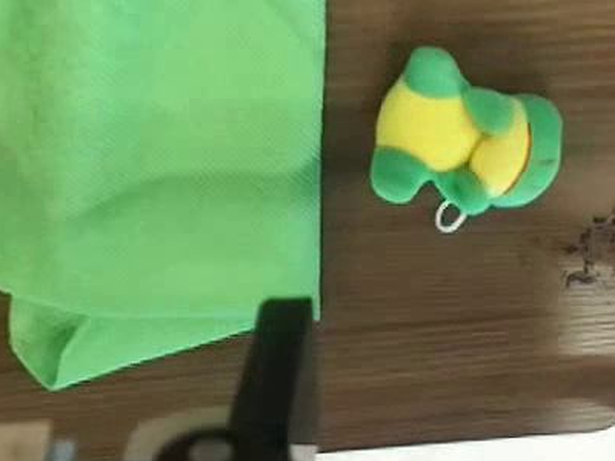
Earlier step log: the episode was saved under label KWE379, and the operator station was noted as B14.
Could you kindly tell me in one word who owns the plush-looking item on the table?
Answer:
Unknown
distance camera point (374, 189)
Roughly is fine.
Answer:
Point (374, 189) has a depth from the camera of 39 centimeters.
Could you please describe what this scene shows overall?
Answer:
A dark brown wooden surface is seen from above, with a bright green cloth covering much of the left side. A small green and yellow toy with a white ring lies at the upper right, and a blurry dark object, perhaps part of the gripper, reaches in from the bottom.
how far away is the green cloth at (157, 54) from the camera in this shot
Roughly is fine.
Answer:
From the lens, the green cloth at (157, 54) is about 37 centimeters away.
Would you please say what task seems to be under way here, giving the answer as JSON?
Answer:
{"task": "possibly handling the cloth or the toy on the table", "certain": false}
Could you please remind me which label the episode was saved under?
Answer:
Label KWE379
